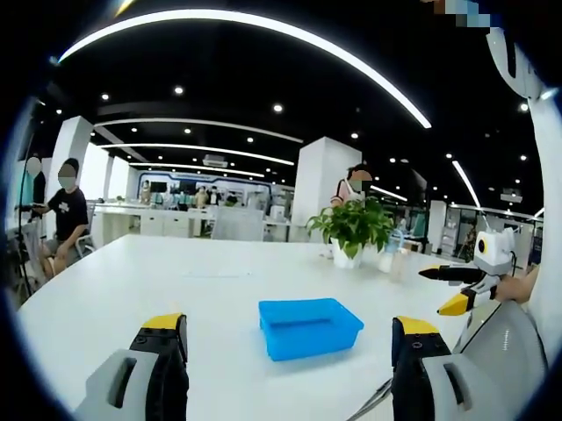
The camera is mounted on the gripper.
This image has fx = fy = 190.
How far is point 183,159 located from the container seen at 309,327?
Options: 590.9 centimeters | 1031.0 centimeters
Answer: 590.9 centimeters
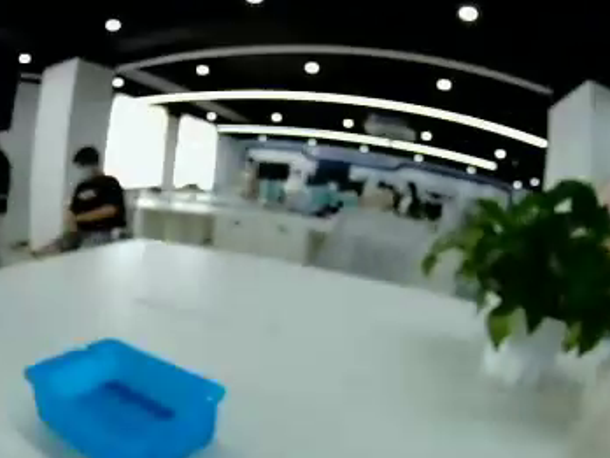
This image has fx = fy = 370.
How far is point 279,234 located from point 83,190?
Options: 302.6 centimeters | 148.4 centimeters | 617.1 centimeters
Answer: 148.4 centimeters
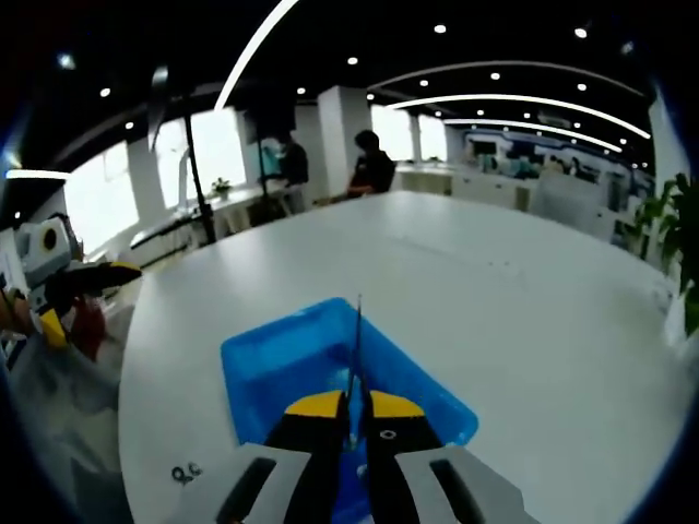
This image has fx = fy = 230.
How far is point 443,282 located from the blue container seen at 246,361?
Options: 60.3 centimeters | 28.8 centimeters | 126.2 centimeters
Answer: 28.8 centimeters
